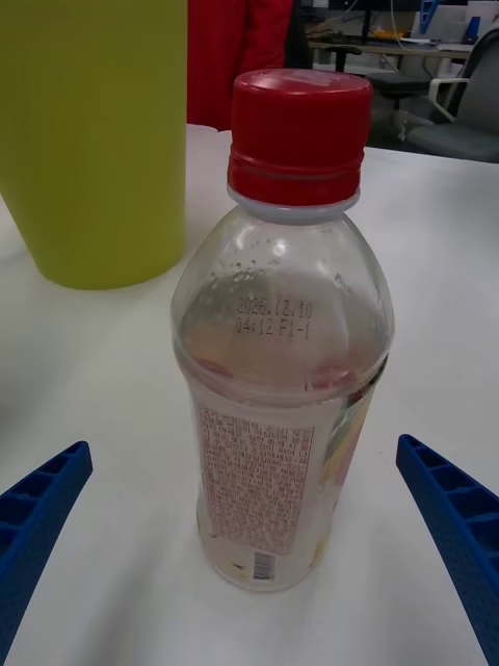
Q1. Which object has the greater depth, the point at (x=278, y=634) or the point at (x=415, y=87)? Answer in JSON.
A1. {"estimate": "point at (x=415, y=87)"}

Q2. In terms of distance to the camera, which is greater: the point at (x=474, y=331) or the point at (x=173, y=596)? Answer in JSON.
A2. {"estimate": "point at (x=474, y=331)"}

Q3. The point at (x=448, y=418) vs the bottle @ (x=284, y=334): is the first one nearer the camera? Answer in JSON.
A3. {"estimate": false}

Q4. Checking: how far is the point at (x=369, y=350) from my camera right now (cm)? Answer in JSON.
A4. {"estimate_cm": 10.6}

